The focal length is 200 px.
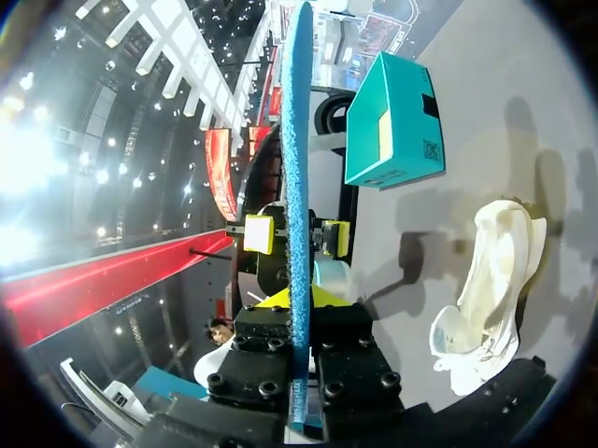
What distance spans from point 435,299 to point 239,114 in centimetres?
807.9

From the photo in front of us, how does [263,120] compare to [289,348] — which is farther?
[263,120]

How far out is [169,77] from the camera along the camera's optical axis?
4.027 metres

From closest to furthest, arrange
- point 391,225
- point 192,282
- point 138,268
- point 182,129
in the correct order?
point 391,225, point 138,268, point 182,129, point 192,282

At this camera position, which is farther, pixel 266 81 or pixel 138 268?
pixel 266 81

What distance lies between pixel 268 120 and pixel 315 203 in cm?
547.5

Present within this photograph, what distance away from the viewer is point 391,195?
0.613 metres

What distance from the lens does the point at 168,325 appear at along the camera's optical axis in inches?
200.83

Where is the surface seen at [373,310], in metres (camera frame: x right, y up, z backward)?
(0.255, -0.348, -0.632)

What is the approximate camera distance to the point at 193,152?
6.010 m

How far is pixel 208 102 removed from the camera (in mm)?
5910

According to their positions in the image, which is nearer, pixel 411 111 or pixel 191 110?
pixel 411 111

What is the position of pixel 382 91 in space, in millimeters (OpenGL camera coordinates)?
(251, 391, -505)

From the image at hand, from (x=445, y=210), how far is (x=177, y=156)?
6.964 meters

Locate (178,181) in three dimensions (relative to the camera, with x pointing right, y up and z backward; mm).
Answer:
(-4151, 1122, -5623)

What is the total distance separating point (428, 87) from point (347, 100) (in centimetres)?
269.4

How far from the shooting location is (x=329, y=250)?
20.9 centimetres

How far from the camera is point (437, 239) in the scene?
0.358 meters

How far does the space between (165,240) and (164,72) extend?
5.465 meters

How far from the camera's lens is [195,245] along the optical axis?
6.442 metres

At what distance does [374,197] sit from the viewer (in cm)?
76.5

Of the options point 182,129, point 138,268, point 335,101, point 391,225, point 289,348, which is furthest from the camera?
point 182,129

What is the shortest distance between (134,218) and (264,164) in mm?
4577
